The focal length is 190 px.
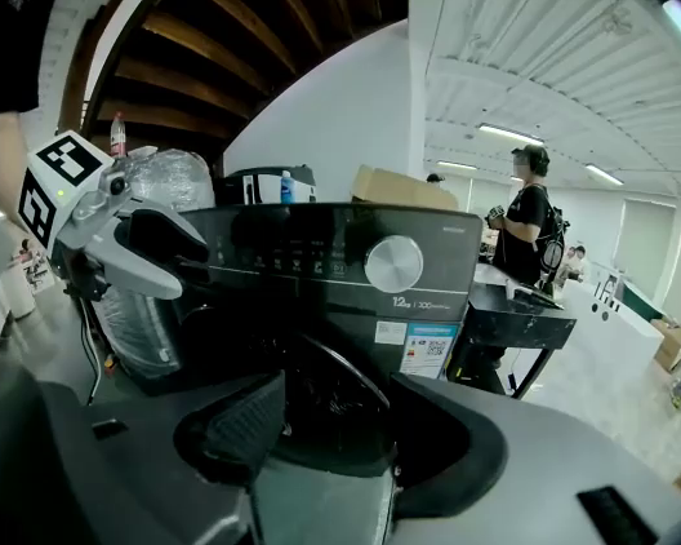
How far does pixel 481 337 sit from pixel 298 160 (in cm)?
171.7

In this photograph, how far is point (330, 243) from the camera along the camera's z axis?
231 mm

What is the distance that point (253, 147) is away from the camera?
1489 mm

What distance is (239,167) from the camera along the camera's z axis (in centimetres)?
158.0

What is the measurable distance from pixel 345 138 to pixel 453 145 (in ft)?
11.456

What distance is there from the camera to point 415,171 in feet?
5.507

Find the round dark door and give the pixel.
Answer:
(332, 391)

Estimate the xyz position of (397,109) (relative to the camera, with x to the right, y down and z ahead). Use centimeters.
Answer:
(45.6, -128.3, 125.2)

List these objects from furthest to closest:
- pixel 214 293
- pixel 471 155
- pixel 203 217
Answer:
pixel 471 155, pixel 214 293, pixel 203 217

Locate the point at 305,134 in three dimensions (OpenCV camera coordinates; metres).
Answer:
(-0.285, -1.132, 1.404)

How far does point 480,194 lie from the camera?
475.9 centimetres

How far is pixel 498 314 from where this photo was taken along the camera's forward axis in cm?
56.8

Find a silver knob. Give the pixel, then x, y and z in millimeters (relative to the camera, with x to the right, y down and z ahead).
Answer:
(392,264), at (57, -9, 208)

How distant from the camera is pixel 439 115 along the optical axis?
8.414 ft

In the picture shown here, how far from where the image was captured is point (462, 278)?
0.707 feet

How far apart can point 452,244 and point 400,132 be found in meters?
1.598

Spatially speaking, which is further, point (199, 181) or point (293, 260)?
point (199, 181)

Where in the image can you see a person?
[524, 224]

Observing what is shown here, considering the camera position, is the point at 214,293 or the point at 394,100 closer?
the point at 214,293

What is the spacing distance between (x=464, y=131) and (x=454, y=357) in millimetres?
4024
